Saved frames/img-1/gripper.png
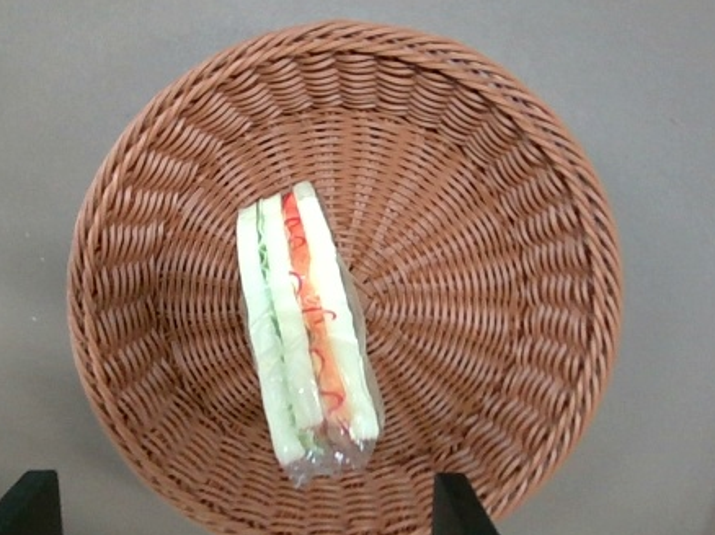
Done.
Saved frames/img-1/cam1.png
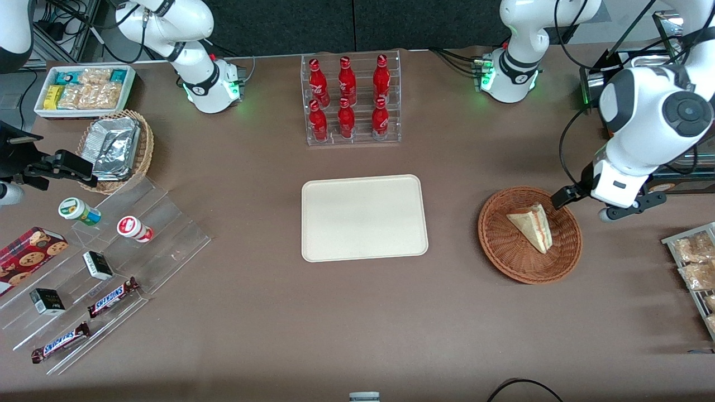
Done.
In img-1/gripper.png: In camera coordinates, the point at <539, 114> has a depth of 13 inches.
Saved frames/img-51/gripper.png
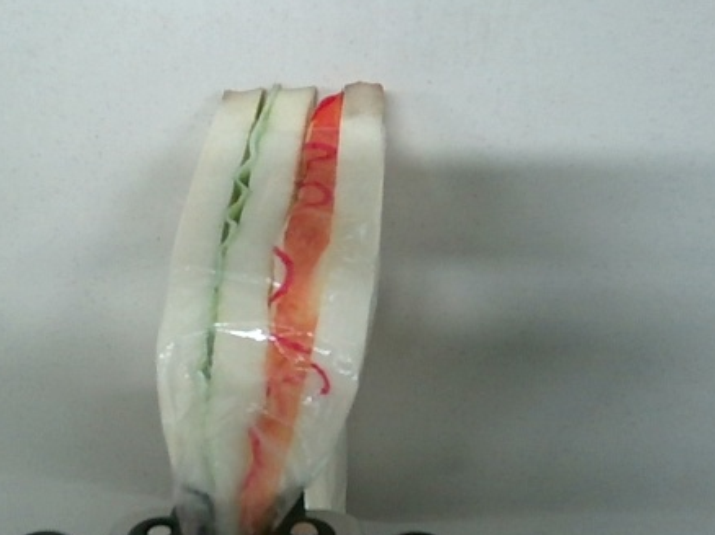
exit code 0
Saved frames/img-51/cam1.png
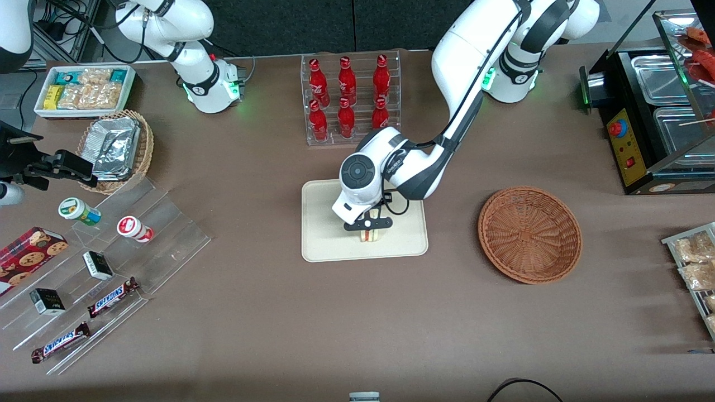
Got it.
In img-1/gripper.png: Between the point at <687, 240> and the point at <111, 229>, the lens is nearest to the point at <111, 229>.
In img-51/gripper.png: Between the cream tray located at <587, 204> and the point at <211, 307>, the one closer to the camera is the point at <211, 307>.
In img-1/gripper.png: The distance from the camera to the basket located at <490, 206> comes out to 15 inches.
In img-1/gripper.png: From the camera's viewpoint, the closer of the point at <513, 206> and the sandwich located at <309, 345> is the sandwich located at <309, 345>.
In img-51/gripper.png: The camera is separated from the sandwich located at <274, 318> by 5 inches.
